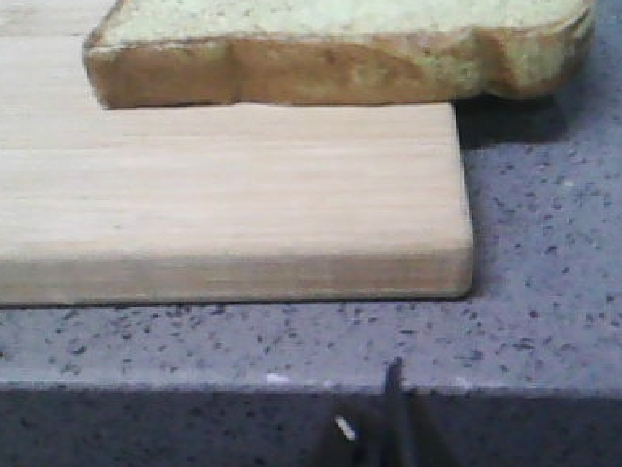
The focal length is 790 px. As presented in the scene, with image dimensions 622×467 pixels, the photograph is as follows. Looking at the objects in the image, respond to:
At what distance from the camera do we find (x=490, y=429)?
0.551 ft

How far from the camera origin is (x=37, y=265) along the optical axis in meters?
0.185

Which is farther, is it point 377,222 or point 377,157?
point 377,157

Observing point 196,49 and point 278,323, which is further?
point 196,49

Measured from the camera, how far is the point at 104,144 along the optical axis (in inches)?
8.48

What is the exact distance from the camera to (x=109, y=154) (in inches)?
8.34

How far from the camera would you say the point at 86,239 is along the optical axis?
18.5cm

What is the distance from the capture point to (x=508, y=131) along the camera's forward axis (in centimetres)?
23.9

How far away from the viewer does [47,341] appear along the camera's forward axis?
0.595 ft

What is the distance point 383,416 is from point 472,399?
0.207 feet

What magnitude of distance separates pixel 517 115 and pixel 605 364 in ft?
0.339

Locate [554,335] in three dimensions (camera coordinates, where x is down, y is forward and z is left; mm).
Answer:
(23, 173, -54)

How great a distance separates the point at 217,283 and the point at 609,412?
3.56 inches

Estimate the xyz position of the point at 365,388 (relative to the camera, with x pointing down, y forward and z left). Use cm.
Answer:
(3.2, 16.6, -1.2)

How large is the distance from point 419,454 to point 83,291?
0.380 ft

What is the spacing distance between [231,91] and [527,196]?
8.7 centimetres

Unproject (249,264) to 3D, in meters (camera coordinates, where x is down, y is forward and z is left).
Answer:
(0.007, 0.181, 0.014)

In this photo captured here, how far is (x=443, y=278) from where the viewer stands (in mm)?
181

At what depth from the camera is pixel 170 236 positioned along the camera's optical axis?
184mm

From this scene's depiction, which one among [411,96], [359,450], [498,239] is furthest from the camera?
[411,96]

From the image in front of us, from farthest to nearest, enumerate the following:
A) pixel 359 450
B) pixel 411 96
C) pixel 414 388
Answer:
pixel 411 96 → pixel 414 388 → pixel 359 450

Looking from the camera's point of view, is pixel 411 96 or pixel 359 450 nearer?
pixel 359 450

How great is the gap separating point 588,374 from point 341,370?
52mm
